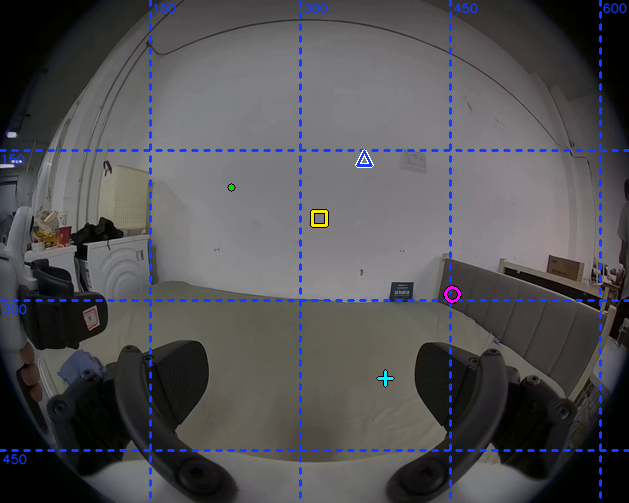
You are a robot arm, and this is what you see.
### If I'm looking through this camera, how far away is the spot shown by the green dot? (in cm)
111.8 centimetres

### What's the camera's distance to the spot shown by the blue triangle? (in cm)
109.2 centimetres

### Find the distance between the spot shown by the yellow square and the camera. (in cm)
114.4 centimetres

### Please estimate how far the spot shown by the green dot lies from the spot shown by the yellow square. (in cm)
62.8 centimetres

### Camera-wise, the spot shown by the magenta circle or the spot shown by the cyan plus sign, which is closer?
The spot shown by the cyan plus sign

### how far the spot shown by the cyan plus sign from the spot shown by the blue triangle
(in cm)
118.9 centimetres

